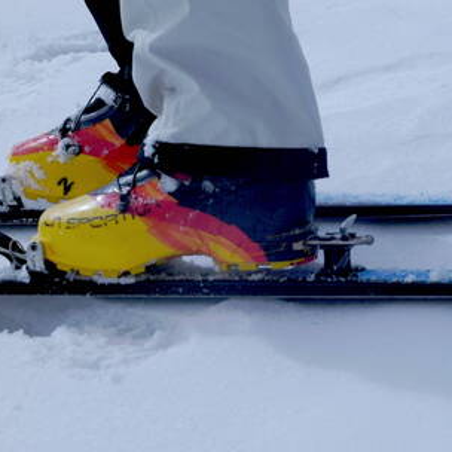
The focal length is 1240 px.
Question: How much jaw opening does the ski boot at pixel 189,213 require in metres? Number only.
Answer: 0.12

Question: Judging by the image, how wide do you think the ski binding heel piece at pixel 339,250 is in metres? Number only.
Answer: 0.06

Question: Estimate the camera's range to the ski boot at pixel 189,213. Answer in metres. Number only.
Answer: 1.31

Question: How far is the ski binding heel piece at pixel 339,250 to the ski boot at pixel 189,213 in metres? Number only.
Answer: 0.17

